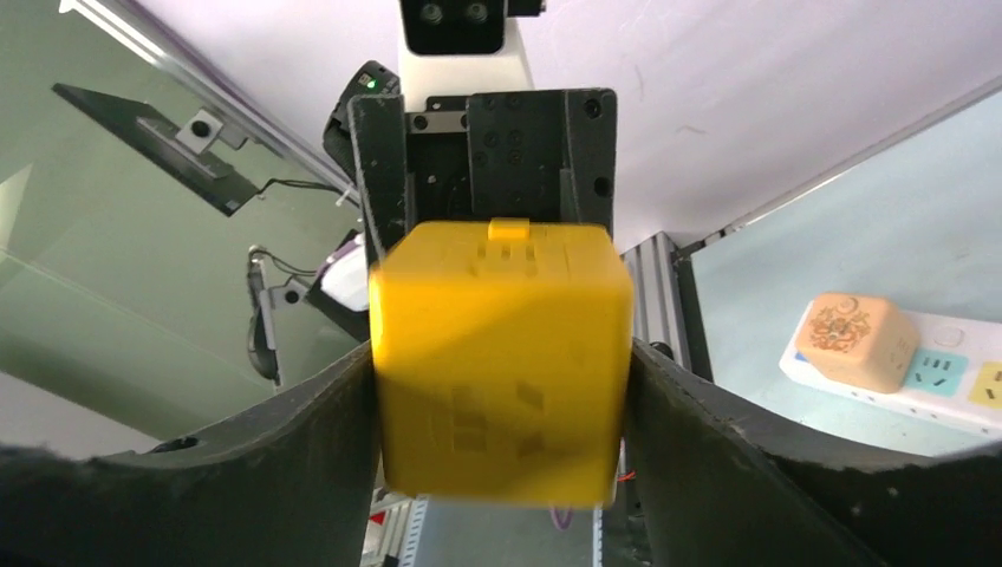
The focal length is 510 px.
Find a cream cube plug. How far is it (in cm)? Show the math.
Pixel: (857, 339)
Opposite edges: (840, 382), (875, 298)
Apparent span = √((875 - 840)² + (382 - 298)²) = 91 px
Actual span ≈ 7.2 cm
Distance from the camera = focal length · actual span / apparent span = 510 · 7.2 / 91 = 40.4 cm
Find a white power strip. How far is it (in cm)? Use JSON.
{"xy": [951, 392], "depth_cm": 35.8}
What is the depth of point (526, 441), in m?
0.115
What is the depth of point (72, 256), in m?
0.984
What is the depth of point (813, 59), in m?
0.569
